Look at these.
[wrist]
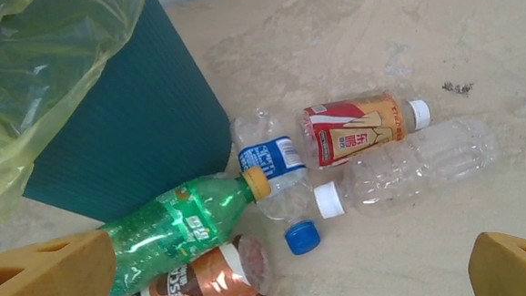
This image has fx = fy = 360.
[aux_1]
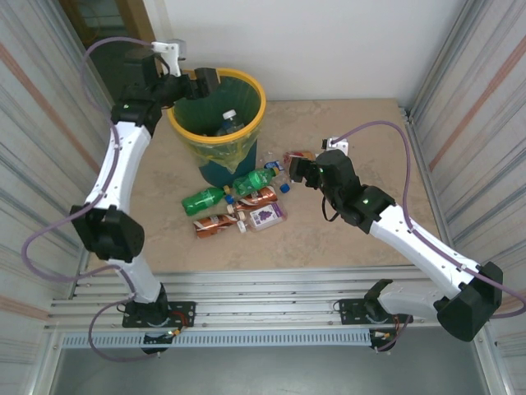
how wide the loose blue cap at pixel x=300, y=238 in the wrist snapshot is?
3.0cm
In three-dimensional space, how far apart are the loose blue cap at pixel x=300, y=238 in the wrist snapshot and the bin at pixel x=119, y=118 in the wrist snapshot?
18.6cm
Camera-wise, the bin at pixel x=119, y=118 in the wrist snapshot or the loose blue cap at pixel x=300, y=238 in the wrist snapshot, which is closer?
the bin
